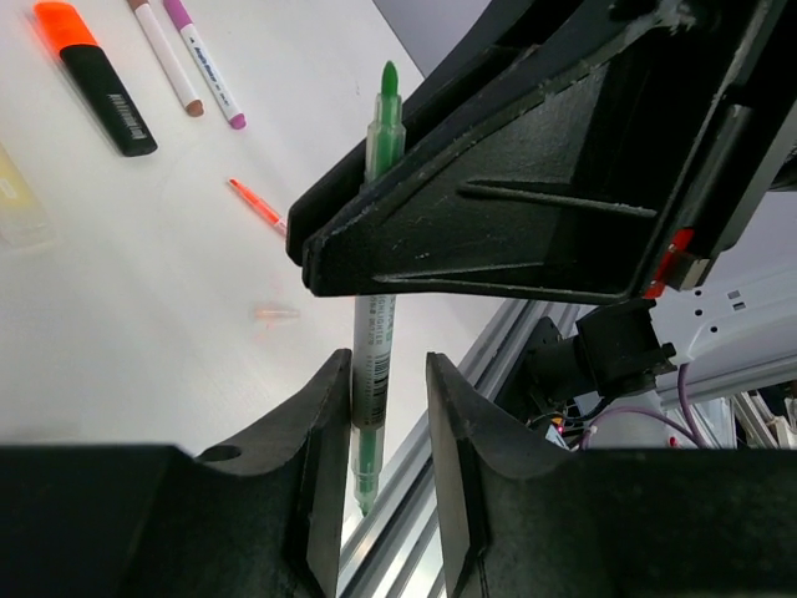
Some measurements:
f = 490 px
The left/right displacement of the orange-red pen at pixel column 255, row 202 relative to the tool tip is 0.110 meters left.
The arm's lateral step to align the jaws with the cap at pixel column 65, row 28 is 0.212 meters left.
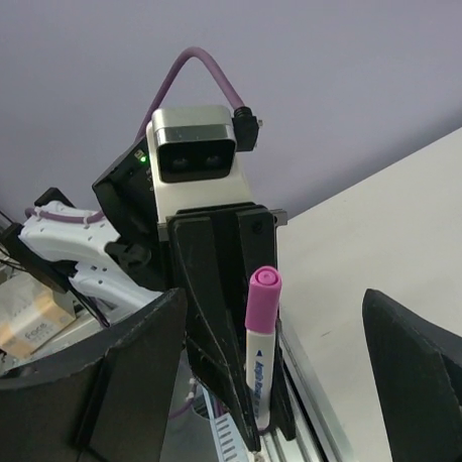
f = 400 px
The left/right displacement of the pink cap at pixel column 264, row 292 relative to the tool tip is 0.004 meters left.
